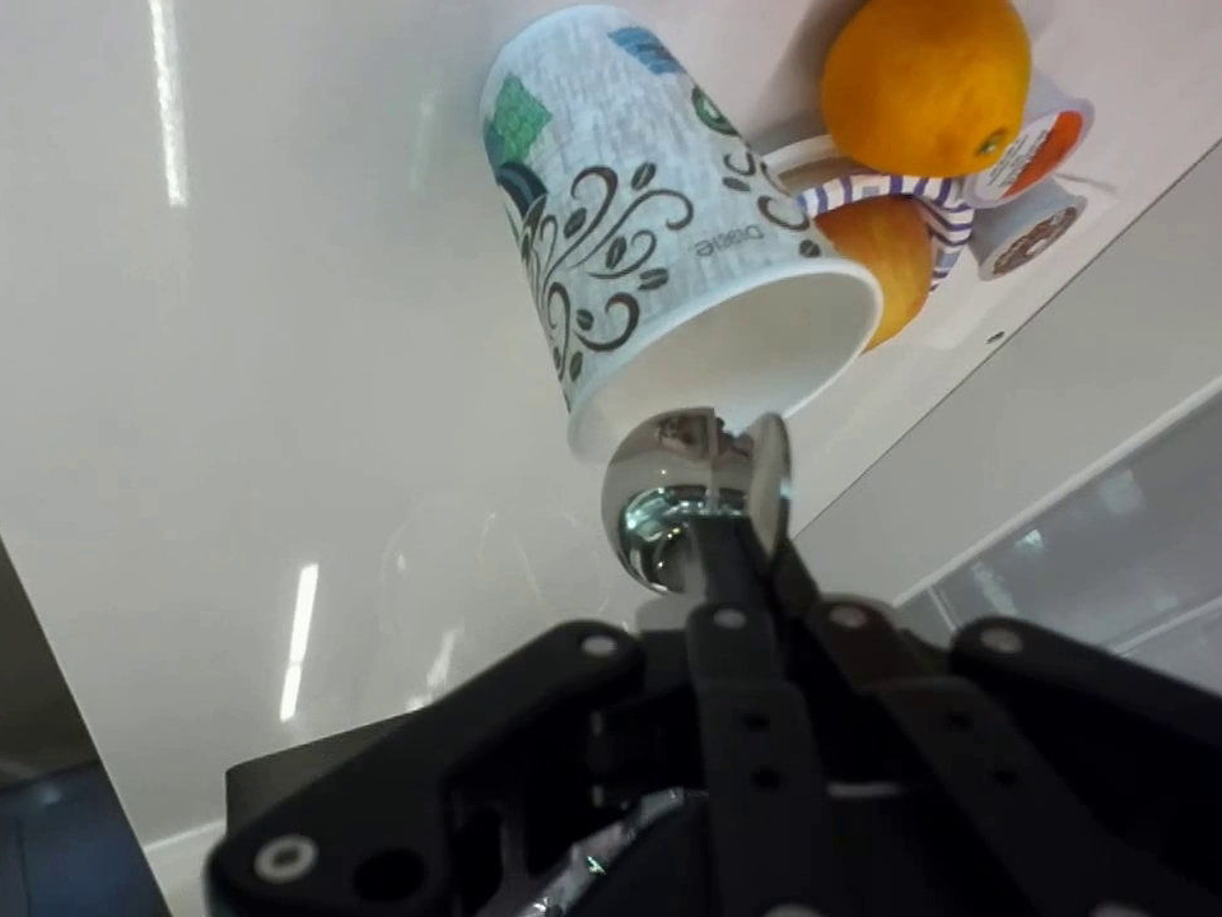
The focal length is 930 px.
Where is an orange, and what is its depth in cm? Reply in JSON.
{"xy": [926, 78], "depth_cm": 28.0}
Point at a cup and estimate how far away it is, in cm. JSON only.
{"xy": [722, 265], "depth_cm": 20.6}
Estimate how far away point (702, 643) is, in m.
0.121
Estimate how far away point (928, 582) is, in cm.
69.3
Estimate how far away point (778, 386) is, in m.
0.271
